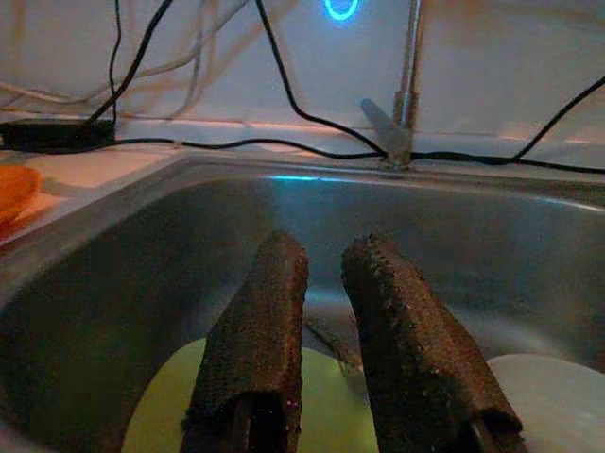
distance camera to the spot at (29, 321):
216mm.
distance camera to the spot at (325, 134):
493mm.
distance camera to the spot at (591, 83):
432mm.
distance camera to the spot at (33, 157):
472mm.
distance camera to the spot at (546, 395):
313mm.
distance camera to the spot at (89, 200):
339mm.
